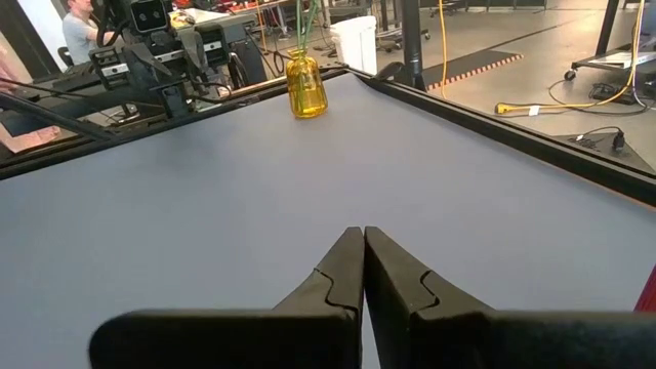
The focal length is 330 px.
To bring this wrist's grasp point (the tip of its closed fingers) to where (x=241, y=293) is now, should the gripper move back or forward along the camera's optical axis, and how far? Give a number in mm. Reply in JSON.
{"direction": "forward", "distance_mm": 162}

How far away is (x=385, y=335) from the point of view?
0.076 metres

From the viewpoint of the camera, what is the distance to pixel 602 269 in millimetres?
231

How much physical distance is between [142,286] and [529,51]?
4.180 meters

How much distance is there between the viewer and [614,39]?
2839 mm

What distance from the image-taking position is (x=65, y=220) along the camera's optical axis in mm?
421

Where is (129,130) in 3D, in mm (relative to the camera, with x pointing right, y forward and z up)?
(-398, 647, 110)

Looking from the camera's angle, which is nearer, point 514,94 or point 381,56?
point 514,94

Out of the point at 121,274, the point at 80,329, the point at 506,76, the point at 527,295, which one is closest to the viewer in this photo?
the point at 527,295

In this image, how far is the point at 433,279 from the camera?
2.74 inches

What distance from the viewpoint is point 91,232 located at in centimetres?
38.9

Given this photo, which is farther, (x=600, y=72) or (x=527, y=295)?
(x=600, y=72)

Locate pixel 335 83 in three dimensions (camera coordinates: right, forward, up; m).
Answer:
(0.008, 0.731, 0.227)

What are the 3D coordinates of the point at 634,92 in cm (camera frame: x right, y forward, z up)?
(209.3, 227.0, 65.1)

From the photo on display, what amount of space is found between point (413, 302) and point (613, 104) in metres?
2.961

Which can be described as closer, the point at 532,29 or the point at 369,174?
the point at 369,174

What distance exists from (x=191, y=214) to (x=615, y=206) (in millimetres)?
419

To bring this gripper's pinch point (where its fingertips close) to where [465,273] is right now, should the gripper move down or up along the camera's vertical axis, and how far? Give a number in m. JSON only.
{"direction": "down", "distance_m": 0.047}

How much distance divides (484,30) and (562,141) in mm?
5035

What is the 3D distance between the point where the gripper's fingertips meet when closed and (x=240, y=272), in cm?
21.2

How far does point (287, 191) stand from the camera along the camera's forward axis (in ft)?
1.285

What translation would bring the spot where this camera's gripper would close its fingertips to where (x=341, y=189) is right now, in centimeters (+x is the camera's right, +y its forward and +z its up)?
(0.0, 26.6, 1.6)

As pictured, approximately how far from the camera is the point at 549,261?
0.244 metres

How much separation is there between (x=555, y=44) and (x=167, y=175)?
4.290 meters

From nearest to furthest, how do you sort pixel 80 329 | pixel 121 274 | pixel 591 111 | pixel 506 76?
pixel 80 329 → pixel 121 274 → pixel 591 111 → pixel 506 76

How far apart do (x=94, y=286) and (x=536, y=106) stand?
2781mm

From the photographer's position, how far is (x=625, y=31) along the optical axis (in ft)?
9.072
